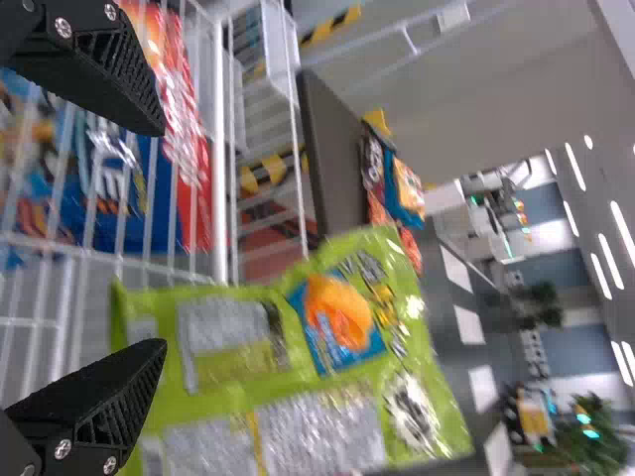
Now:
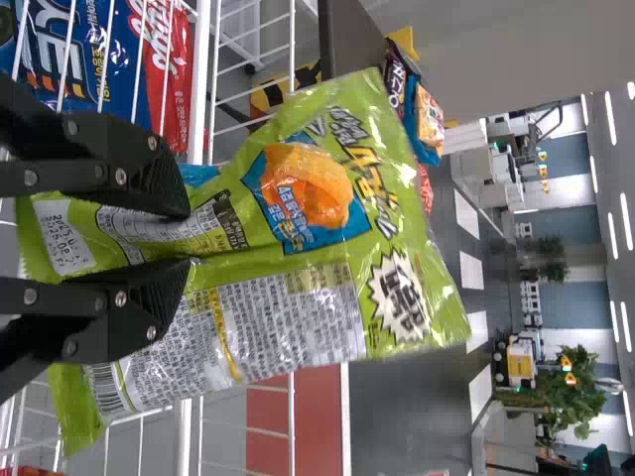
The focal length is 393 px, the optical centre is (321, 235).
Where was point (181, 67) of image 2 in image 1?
[204, 182]
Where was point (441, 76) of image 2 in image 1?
[414, 147]
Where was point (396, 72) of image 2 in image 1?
[373, 149]
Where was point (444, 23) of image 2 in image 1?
[410, 103]
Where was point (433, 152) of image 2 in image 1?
[415, 216]
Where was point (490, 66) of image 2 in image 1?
[457, 135]
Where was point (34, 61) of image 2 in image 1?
[92, 192]
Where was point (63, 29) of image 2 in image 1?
[114, 164]
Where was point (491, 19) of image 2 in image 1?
[451, 97]
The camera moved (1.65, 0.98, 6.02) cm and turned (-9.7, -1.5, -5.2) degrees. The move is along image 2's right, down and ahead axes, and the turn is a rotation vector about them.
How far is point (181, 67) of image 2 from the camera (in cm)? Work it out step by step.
Same point in image 1: (204, 182)
Lens distortion: small
Corrected for the turn = (204, 182) rotated by (9.7, 1.5, 5.2) degrees = (219, 102)
Shift in x = 219 − 181 = 38 px
Pixels from centre = 219 − 321 = -102 px
Depth = (focal length × move right − pixels from centre × move ahead) ÷ shift = (393 × 1.65 − (-102) × 6.02) ÷ 38 = (648.45 − (-614.04)) ÷ 38 = 1262.49 ÷ 38 = 33.2 cm
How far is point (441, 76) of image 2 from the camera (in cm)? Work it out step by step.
Same point in image 1: (414, 147)
Lens distortion: small
Corrected for the turn = (414, 147) rotated by (9.7, 1.5, 5.2) degrees = (441, 83)
Shift in y = 83 − 76 = 7 px, too small to triangulate
Depth ≈ 163.8 cm
